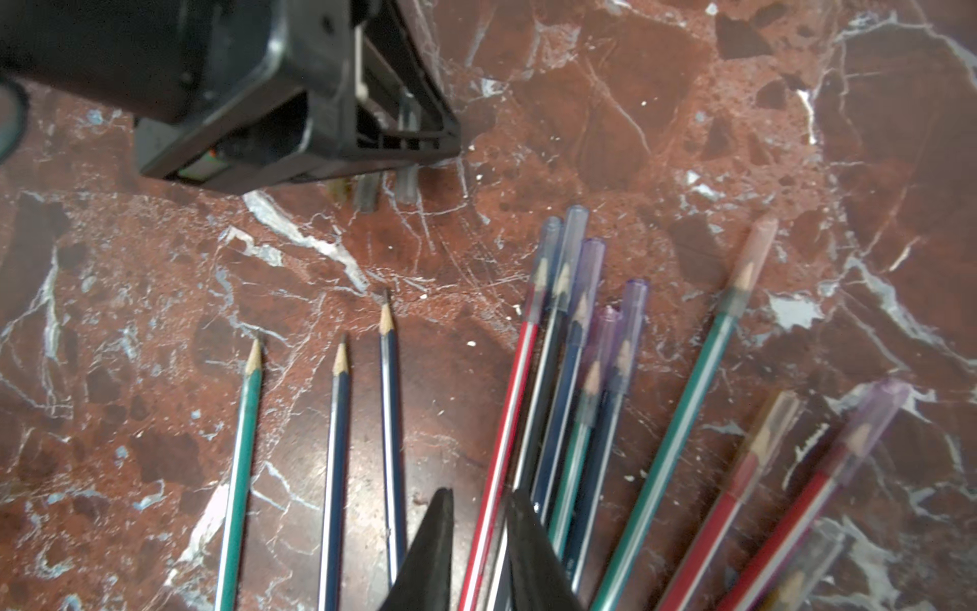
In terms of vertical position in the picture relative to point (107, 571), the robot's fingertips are further up.
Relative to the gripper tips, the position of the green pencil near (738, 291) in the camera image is higher.
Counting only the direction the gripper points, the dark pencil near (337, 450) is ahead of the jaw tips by 43 mm.
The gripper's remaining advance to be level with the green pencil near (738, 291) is 72 mm.
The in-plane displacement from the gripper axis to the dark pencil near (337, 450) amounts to 61 mm left and 29 mm down.
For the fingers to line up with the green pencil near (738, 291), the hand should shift 109 mm right.
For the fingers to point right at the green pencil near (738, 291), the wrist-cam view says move up.
